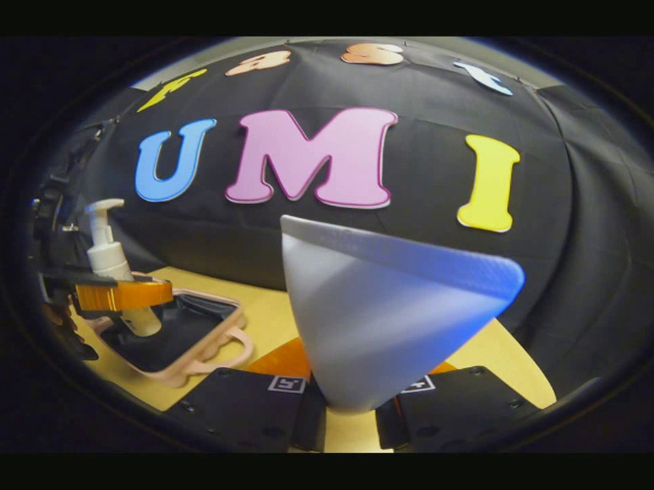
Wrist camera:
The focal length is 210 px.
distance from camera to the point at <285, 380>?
6.6 cm
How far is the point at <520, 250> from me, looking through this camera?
38.3 cm
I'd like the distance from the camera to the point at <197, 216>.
52.4 cm
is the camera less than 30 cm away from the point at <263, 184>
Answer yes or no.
no
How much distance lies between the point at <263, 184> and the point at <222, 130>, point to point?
27.4 cm
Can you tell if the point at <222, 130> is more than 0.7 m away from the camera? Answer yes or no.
no
